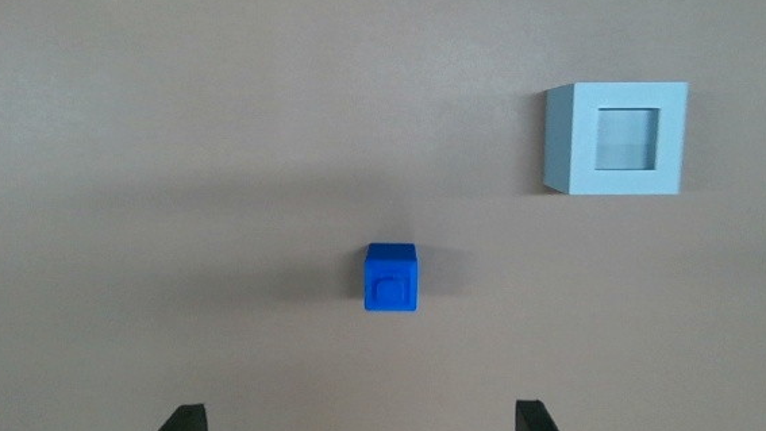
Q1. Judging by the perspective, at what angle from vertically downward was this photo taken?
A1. 10°

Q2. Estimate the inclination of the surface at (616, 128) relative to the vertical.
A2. 87°

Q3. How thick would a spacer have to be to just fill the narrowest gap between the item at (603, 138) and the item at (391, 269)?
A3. 130 mm

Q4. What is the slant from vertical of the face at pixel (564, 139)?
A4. 3°

